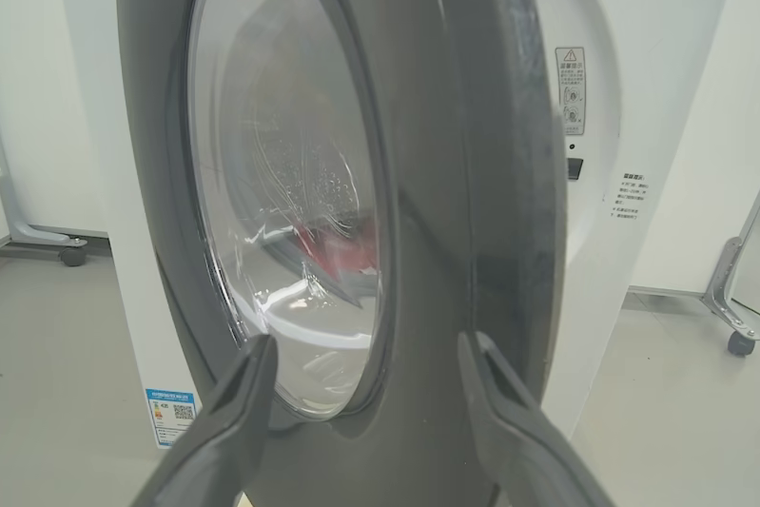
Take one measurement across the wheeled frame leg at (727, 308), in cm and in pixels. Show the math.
Physical span ≈ 23.1 cm
Opposite edges: (720, 257), (735, 354)
Span in pixels = sqrt((735 - 720)^2 + (354 - 257)^2) = 98 px
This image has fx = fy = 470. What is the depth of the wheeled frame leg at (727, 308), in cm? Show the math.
Depth = focal length * physical span / span in pixels = 470 * 23.1 / 98 = 110.8 cm
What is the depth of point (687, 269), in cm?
111.0
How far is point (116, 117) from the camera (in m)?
0.42
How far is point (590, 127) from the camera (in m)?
0.43
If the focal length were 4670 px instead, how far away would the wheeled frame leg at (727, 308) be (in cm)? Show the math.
Depth = focal length * physical span / span in pixels = 4670 * 23.1 / 98 = 1100.8 cm
